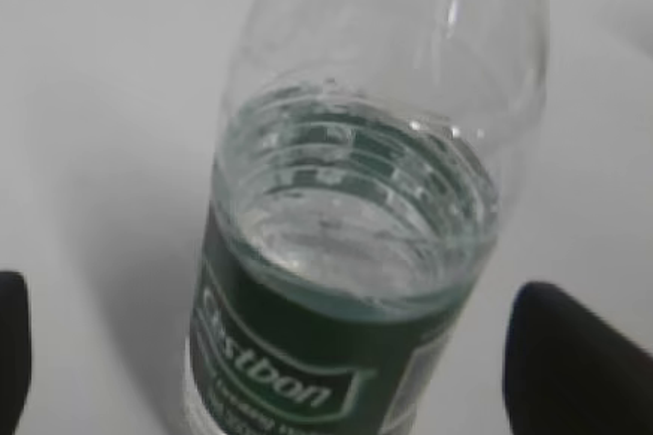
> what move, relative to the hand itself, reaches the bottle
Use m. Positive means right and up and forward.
[+0.015, -0.005, +0.006]
